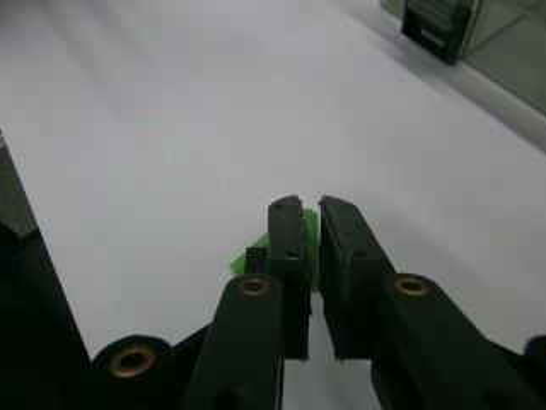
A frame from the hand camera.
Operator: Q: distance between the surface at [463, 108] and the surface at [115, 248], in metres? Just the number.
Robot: 0.142
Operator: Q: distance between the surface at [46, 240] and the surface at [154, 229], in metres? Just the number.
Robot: 0.046
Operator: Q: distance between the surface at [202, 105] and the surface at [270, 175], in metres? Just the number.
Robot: 0.050
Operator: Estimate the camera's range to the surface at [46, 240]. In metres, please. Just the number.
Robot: 0.147
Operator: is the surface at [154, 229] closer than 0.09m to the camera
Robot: no
